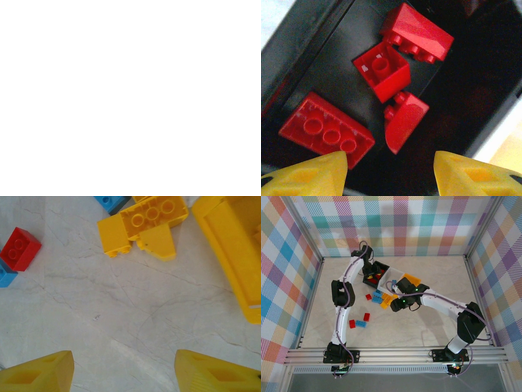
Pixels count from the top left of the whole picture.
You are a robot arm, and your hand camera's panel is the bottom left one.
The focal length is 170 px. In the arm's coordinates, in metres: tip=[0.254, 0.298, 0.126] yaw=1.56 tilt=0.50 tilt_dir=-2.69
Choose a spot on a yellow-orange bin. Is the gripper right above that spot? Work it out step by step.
Yellow-orange bin: pixel (235, 247)
Where the gripper would land: (145, 322)
Gap right in the image ≈ 0.080 m
Gap up in the image ≈ 0.073 m
Image right, in the arm's axes = (cos(yaw), sin(yaw)) = (cos(1.56), sin(1.56)) = (0.011, 1.000)
Image up, in the arm's axes = (-sin(yaw), cos(yaw)) = (-1.000, 0.011)
Move = gap right × image right + gap up × image up = 0.080 × (0.011, 1.000) + 0.073 × (-1.000, 0.011) = (-0.072, 0.081) m
New position = tip + move = (0.254, 0.298) + (-0.072, 0.081) = (0.182, 0.379) m
Length of the move = √((-0.072)² + 0.081²) = 0.108 m
Lined up (within 0.02 m)? 0.108 ≥ 0.02, so no
